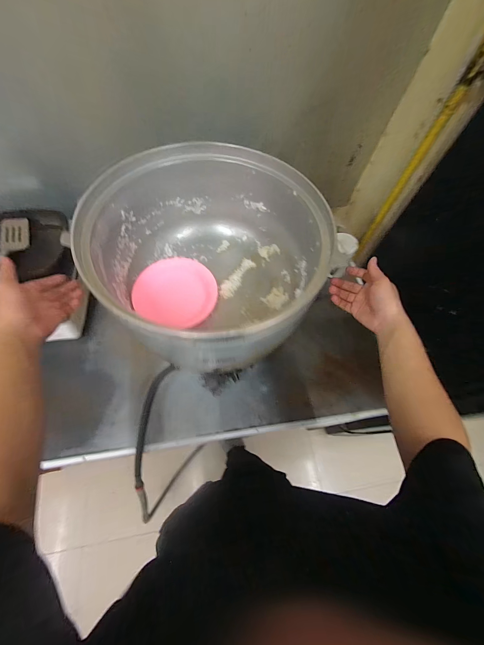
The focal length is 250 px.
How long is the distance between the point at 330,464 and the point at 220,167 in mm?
799

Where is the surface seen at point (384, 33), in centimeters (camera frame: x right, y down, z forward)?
(34.9, -71.0, 61.9)

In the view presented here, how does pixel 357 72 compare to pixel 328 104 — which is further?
pixel 328 104

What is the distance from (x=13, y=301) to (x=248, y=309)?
44.2cm

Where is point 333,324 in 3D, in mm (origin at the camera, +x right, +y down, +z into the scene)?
(296, 6, 815)

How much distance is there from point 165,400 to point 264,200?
1.914ft

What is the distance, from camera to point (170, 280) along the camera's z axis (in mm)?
604

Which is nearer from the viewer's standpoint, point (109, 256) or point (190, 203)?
point (109, 256)

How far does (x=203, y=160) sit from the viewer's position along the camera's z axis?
59.4cm

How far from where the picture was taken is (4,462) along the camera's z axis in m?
0.298

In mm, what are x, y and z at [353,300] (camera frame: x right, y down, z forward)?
(234, -46, 530)

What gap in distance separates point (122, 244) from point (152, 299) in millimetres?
140

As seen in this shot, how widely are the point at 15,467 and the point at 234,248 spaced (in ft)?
2.052

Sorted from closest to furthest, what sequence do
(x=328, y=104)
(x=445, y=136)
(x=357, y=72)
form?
1. (x=445, y=136)
2. (x=357, y=72)
3. (x=328, y=104)

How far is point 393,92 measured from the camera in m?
0.701

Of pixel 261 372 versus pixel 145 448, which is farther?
pixel 261 372

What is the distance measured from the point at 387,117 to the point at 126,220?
2.701 ft

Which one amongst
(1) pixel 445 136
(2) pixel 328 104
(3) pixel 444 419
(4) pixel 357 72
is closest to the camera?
(3) pixel 444 419

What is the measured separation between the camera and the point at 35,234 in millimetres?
747

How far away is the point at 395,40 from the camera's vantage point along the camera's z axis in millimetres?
619

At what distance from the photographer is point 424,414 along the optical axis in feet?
1.316

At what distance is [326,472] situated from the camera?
0.653 meters

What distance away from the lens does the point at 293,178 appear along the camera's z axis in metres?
0.549
